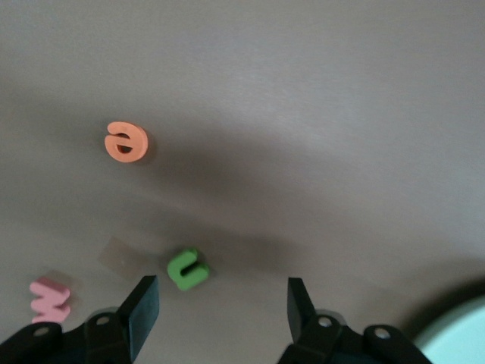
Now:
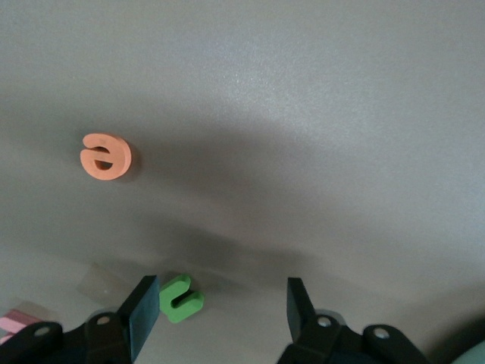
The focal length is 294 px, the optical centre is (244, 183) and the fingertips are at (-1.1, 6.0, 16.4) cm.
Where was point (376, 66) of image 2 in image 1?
[361, 67]
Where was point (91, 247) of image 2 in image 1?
[110, 222]
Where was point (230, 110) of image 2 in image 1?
[234, 103]
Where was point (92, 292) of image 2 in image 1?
[111, 262]
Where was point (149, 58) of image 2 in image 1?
[165, 57]
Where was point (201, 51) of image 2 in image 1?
[209, 52]
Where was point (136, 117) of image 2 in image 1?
[152, 108]
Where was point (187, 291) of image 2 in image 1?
[194, 262]
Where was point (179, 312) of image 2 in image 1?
[188, 281]
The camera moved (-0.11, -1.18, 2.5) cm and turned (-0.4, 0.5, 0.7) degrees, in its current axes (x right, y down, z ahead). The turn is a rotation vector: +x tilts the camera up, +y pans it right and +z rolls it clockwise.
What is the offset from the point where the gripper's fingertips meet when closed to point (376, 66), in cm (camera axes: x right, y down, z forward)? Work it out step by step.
In image 1: (361, 67)
Lens distortion: small
Without the rotation = (361, 67) rotated by (0.4, -0.5, -0.7) degrees = (357, 64)
Shift in x = 357 − 376 = -19 px
Pixels from centre = 357 − 244 = 113 px
Depth = (focal length × move right − pixels from centre × move ahead) ÷ shift = (294 × (-0.11) − 113 × 2.5) ÷ (-19) = (-32.34 − 282.5) ÷ (-19) = -314.84 ÷ (-19) = 16.6 cm
Right of the camera = (x − centre x) × depth ÷ focal length = (376 − 244) × 16.6 ÷ 294 = 7.5 cm
Down from the camera = (y − centre y) × depth ÷ focal length = (66 − 183) × 16.6 ÷ 294 = -6.6 cm
From the fingertips = (right, down, depth) − fingertips = (7.5, -6.6, 16.6) − (-1.1, 6.0, 16.4) = (8.6, -12.6, 0.2) cm
Would closing now pinch that exact spot? no
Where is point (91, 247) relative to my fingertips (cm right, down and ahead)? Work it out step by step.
In image 1: (110, 222)
Lens distortion: small
Without the rotation = (110, 222) rotated by (0.4, -0.5, -0.7) degrees = (107, 222)
Shift in y = 222 − 247 = -25 px
Pixels from centre = 222 − 183 = 39 px
Depth = (focal length × move down − pixels from centre × move ahead) ÷ shift = (294 × (-1.18) − 39 × 2.5) ÷ (-25) = (-346.92 − 97.5) ÷ (-25) = -444.42 ÷ (-25) = 17.8 cm
Right of the camera = (x − centre x) × depth ÷ focal length = (91 − 244) × 17.8 ÷ 294 = -9.3 cm
Down from the camera = (y − centre y) × depth ÷ focal length = (247 − 183) × 17.8 ÷ 294 = 3.9 cm
From the fingertips = (right, down, depth) − fingertips = (-9.3, 3.9, 17.8) − (-1.1, 6.0, 16.4) = (-8.2, -2.1, 1.4) cm
Would closing now pinch that exact spot? no
